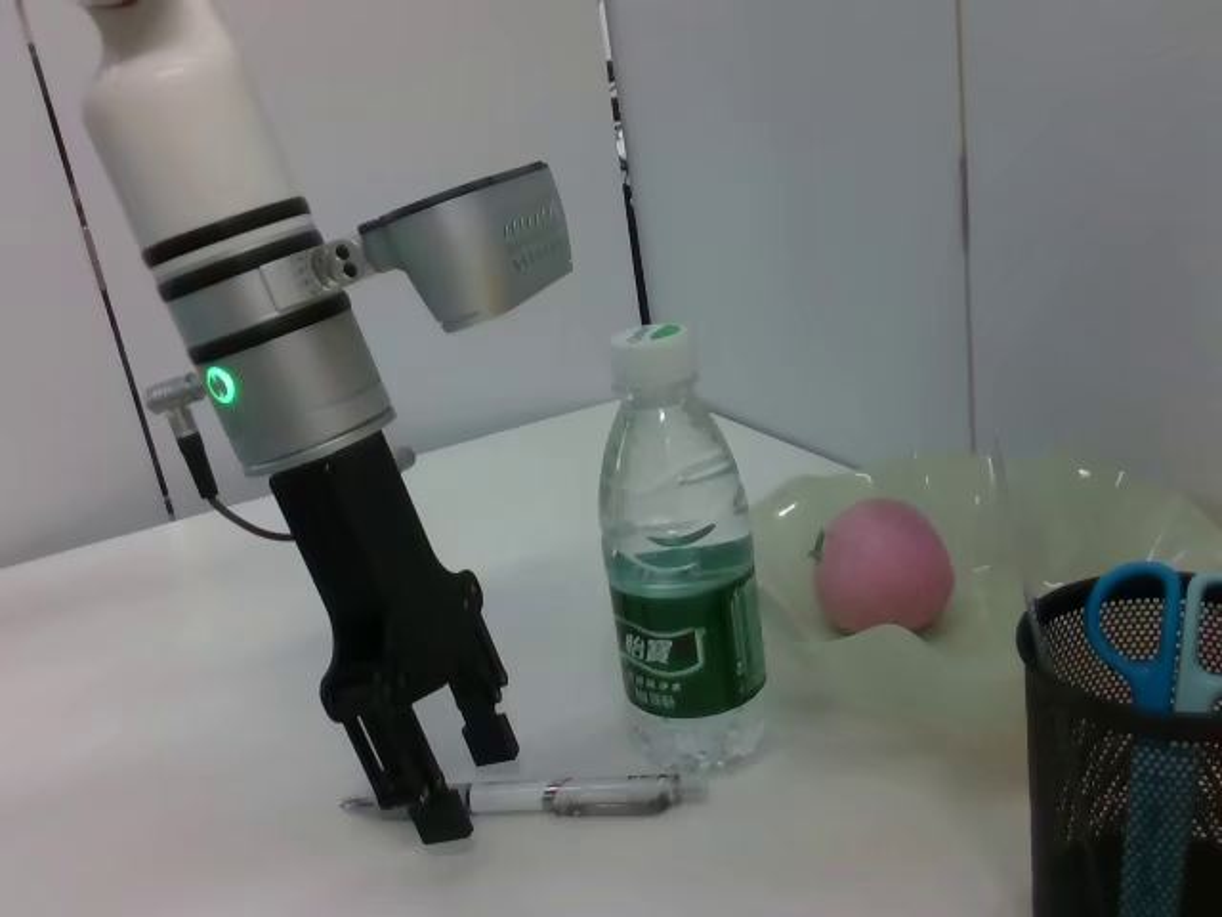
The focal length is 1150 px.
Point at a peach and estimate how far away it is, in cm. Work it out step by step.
Position in the image: (883, 566)
Edges: (816, 566), (951, 566)
Apparent span = 951 - 816 = 135 px
Physical span ≈ 6.2 cm
Depth = focal length * physical span / apparent span = 1150 * 6.2 / 135 = 52.8 cm
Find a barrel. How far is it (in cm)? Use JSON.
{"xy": [575, 791], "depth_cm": 45.9}
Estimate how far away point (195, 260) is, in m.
0.363
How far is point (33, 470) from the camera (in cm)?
85.5
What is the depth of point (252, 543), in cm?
79.1
